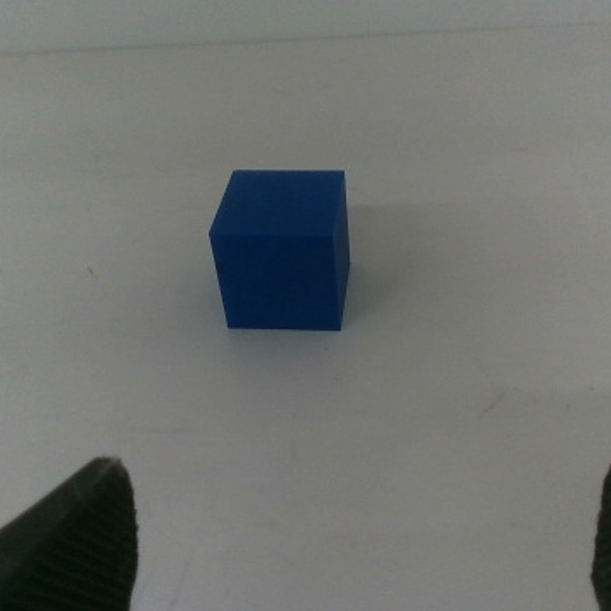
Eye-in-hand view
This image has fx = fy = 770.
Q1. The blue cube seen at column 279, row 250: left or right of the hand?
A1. left

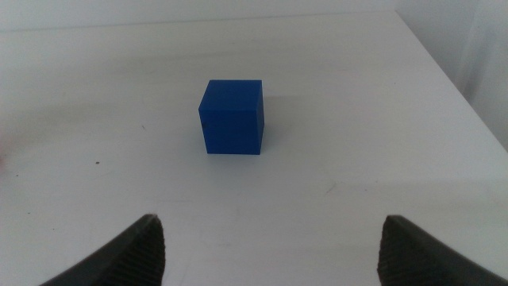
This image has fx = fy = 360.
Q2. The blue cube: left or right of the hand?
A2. left

